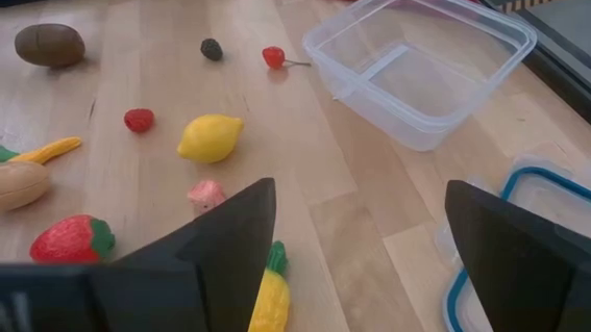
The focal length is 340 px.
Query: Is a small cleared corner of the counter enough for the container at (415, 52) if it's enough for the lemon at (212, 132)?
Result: no
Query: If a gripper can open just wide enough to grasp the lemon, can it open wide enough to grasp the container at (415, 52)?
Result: no
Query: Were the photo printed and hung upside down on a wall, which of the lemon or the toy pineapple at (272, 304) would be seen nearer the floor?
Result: the lemon
